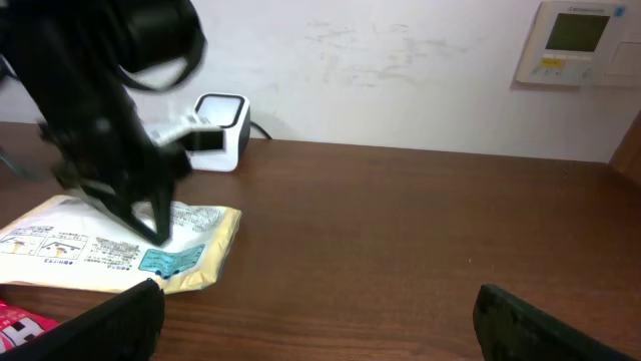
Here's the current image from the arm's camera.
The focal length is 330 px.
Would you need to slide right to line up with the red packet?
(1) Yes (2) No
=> 2
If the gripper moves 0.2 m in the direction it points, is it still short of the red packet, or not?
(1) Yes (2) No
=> 2
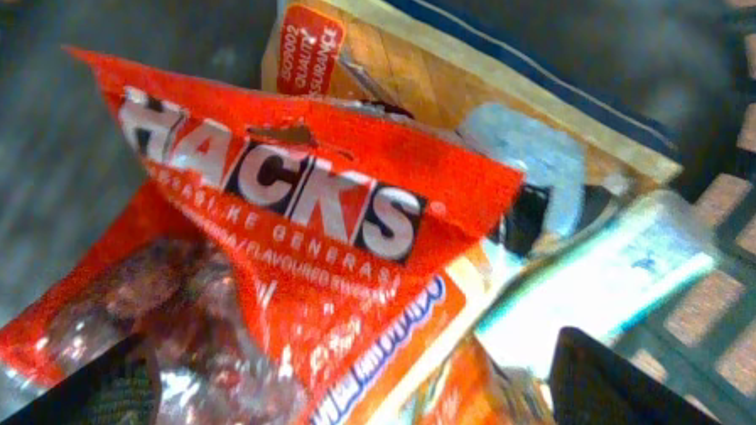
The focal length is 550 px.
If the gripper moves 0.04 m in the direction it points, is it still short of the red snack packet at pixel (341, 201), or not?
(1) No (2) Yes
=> 2
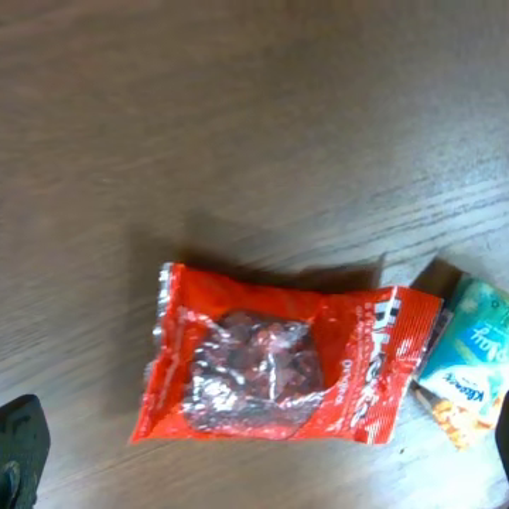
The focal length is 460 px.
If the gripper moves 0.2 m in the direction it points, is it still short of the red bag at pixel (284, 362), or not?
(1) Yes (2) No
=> 2
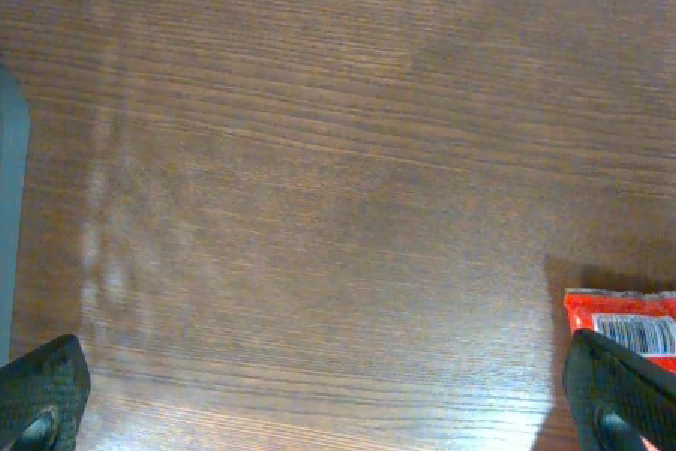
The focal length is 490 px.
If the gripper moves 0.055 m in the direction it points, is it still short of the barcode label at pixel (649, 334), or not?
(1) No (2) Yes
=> 2
